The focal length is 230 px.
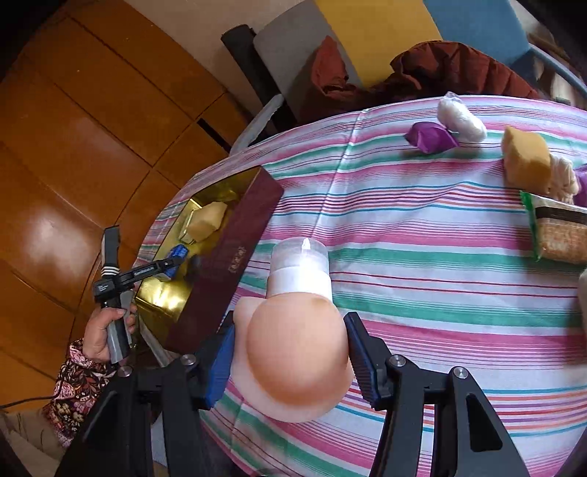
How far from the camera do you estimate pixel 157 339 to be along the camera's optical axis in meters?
0.219

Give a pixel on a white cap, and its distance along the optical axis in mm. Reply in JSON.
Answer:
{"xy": [299, 272], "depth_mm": 111}

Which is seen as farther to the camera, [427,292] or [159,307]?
[159,307]

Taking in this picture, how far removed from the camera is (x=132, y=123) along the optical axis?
0.763 metres

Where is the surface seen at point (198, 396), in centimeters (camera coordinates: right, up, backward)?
(-3.1, -4.7, -6.0)

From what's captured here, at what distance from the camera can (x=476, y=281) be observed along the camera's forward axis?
126mm

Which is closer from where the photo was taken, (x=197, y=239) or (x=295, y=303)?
(x=295, y=303)

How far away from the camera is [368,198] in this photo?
0.227 m

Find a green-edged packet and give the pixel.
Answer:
(558,231)

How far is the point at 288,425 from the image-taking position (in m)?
0.149

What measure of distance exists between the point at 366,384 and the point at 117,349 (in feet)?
1.211

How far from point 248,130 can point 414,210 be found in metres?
0.770

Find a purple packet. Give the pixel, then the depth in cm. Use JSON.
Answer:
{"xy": [431, 137], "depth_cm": 18.1}

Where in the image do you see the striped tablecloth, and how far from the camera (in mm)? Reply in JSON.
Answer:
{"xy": [422, 257], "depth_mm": 162}

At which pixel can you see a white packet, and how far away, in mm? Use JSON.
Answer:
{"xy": [460, 119], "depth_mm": 160}

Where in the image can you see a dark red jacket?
[459,70]

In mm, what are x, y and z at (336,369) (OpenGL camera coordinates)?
(21, -52, -93)

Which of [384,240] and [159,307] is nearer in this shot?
[384,240]

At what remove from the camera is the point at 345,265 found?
7.92 inches

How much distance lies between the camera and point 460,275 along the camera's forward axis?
13.6 centimetres

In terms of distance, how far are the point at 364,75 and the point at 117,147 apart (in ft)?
3.662

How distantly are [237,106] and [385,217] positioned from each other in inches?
58.07

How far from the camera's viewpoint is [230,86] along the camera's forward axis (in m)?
1.136
